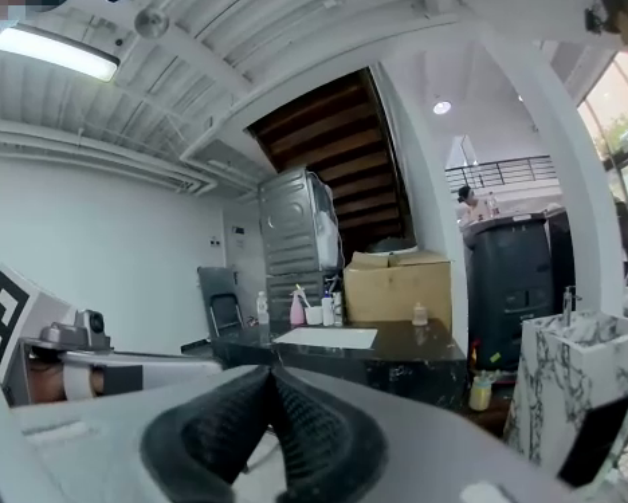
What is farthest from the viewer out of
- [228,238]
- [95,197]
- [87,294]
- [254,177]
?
[228,238]

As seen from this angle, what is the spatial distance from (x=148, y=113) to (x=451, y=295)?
284.2 centimetres

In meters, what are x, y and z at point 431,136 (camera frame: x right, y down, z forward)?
(0.768, -0.730, 1.164)

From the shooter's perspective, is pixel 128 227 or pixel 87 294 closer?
pixel 87 294

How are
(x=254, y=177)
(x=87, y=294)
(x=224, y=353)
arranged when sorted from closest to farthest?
(x=224, y=353)
(x=87, y=294)
(x=254, y=177)

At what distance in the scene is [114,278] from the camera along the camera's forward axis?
4.832 ft

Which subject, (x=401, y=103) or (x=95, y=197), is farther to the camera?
(x=95, y=197)

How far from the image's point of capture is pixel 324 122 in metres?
1.96

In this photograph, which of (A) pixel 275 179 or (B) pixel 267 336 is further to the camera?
(A) pixel 275 179

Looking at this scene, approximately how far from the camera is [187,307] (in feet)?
7.25

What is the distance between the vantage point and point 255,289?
3.42 m

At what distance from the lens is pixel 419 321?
2.859ft

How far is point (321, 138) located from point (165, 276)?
95.62 inches

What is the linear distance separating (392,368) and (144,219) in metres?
2.76

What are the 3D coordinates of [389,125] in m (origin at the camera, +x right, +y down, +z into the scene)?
(0.933, -1.475, 2.204)

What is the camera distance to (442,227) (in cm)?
114.1

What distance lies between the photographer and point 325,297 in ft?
3.59

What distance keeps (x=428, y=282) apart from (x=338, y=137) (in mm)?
1823

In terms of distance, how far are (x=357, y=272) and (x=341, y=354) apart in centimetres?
51.3

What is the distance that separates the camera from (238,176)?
8.667ft

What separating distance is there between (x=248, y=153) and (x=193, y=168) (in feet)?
2.58

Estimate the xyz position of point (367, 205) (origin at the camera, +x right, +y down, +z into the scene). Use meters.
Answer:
(0.708, -0.602, 2.694)

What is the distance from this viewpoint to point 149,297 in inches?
70.58
